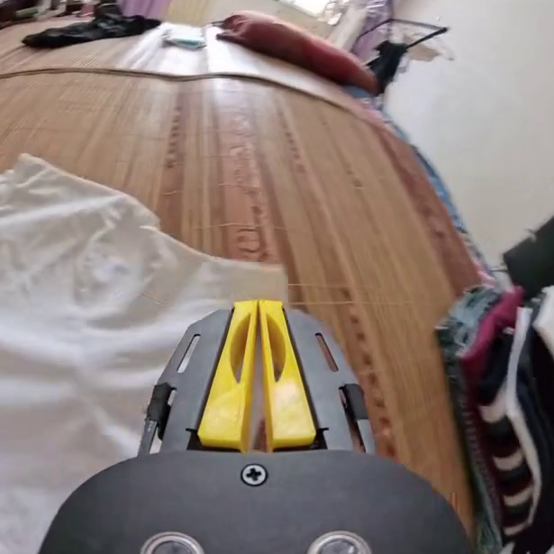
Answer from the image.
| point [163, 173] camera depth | 0.314 m. |
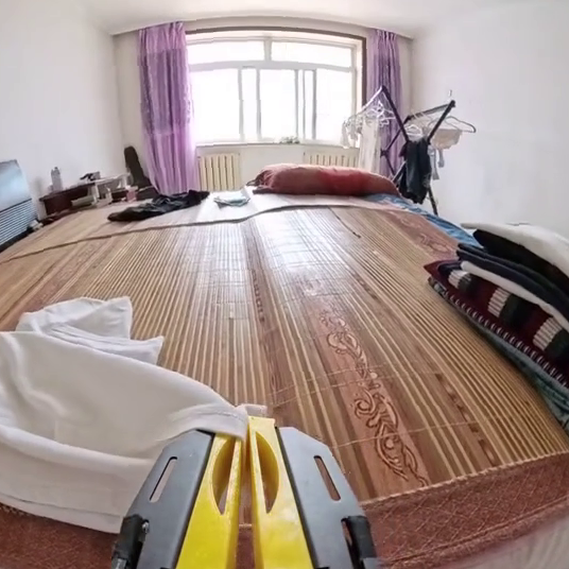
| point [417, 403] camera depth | 0.309 m. |
